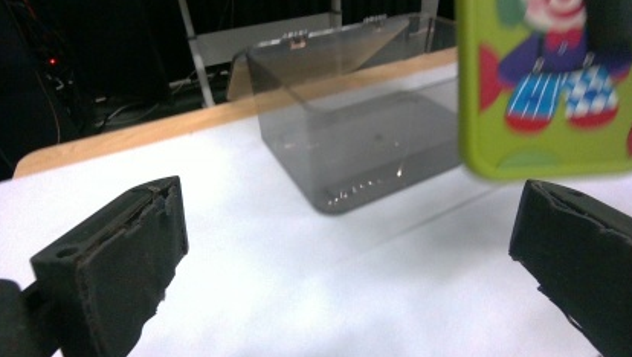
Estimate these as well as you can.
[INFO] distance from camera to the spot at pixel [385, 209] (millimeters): 283
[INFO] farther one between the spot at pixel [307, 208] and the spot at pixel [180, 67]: spot at pixel [180, 67]
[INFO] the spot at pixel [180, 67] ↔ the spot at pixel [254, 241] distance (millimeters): 1585
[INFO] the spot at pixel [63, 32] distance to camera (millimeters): 1442
